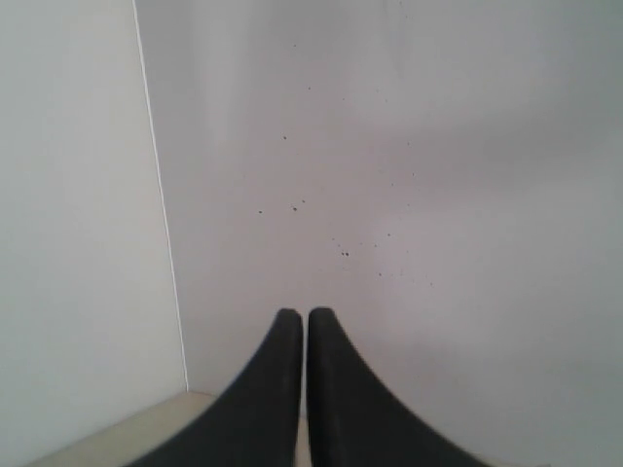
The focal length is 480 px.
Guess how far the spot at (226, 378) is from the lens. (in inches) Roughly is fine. 43 in.
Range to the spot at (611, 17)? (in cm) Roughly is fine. 56 cm.
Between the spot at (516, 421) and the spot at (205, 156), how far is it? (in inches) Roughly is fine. 29 in.
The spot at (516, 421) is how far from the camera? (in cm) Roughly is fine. 70 cm.
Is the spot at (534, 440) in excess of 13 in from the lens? Yep.
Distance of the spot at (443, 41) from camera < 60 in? Yep.
